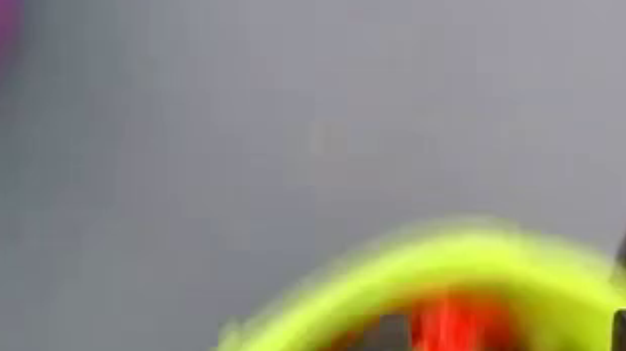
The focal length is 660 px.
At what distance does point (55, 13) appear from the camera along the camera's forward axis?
25.1cm

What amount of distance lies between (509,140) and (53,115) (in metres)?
0.171

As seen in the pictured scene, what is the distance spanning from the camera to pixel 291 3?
0.263 meters

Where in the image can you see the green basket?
(467,299)

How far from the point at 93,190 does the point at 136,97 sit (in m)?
0.036

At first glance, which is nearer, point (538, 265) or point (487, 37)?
point (538, 265)

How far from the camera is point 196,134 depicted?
25.4 centimetres

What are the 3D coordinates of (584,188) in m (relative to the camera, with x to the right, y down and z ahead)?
(0.120, 0.005, 0.274)

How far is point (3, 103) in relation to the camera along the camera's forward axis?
24.6 centimetres

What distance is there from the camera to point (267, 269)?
25.3 centimetres

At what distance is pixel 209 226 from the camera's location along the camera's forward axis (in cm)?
25.2

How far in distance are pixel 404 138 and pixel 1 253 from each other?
147 mm

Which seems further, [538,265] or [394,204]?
[394,204]

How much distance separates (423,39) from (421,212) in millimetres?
71

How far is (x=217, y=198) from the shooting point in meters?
0.253

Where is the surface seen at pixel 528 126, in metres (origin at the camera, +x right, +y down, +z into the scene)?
(0.092, -0.022, 0.273)

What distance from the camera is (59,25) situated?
0.823 feet

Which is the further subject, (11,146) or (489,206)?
(489,206)
